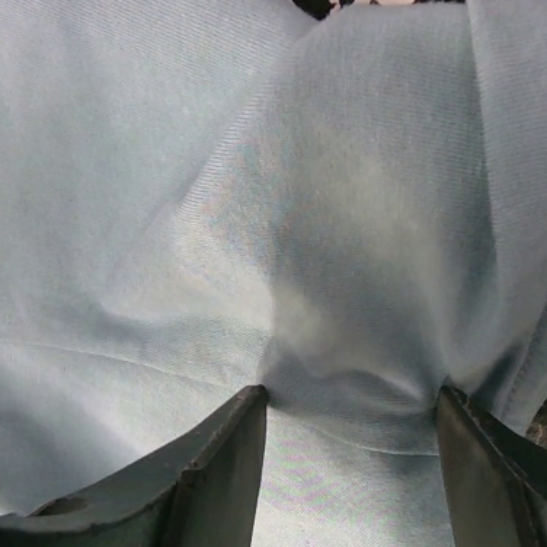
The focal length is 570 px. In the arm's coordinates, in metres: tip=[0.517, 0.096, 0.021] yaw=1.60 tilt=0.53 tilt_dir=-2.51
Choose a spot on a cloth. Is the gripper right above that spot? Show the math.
Cloth: pixel (165, 198)
Where the gripper would land: (349, 399)
Offset right in the picture ~ -0.048 m
Offset up in the picture ~ 0.050 m
Picture right, in the arm's axes = (cos(yaw), sin(yaw)) = (cos(1.60), sin(1.60)) = (-0.029, 1.000)
Picture up, in the arm's axes = (-sin(yaw), cos(yaw)) = (-1.000, -0.029)
Move = offset right * picture right + offset up * picture up = -0.048 * (-0.029, 1.000) + 0.050 * (-1.000, -0.029) = (-0.049, -0.049) m
New position = tip + move = (0.517, 0.096) + (-0.049, -0.049) = (0.468, 0.047) m
Length of the move = sqrt((-0.049)**2 + (-0.049)**2) = 0.069 m
Lined up (within 0.02 m)? 0.069 >= 0.02, so no
